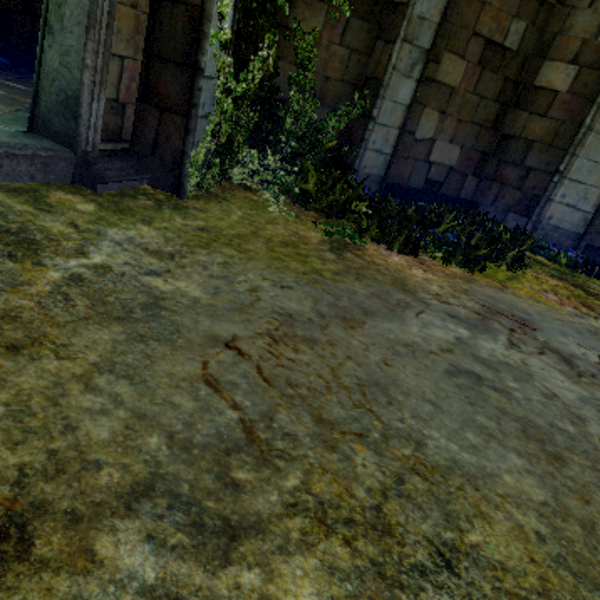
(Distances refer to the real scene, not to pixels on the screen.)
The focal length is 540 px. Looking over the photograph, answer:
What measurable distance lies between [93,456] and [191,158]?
427 centimetres

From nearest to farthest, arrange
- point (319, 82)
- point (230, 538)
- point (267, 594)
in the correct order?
point (267, 594)
point (230, 538)
point (319, 82)

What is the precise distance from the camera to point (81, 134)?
16.8 ft

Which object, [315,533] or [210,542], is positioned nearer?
[210,542]

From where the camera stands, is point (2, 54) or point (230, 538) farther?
point (2, 54)

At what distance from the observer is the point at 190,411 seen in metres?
2.41

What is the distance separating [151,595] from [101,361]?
128 centimetres

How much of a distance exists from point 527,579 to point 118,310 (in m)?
2.38

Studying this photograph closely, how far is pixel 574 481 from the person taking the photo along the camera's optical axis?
312 centimetres

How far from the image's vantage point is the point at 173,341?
9.72 ft

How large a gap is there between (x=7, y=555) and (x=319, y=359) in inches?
84.8

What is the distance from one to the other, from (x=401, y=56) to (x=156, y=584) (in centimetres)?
840

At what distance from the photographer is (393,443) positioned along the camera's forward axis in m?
2.80

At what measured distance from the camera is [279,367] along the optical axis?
3065 millimetres

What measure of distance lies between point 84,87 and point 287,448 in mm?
4222

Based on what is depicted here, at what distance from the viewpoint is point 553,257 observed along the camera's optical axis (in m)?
9.04

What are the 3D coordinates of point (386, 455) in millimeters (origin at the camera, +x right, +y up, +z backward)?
(396, -754, -2679)

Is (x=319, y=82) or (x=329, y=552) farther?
(x=319, y=82)

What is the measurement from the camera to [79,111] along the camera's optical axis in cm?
502

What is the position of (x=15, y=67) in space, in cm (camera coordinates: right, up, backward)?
(-599, 489, -1060)

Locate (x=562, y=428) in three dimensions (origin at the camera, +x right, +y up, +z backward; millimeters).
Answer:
(1607, -816, -3682)

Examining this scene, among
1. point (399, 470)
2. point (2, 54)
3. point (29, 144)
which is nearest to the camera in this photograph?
point (399, 470)

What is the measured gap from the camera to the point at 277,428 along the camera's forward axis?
2.54 meters
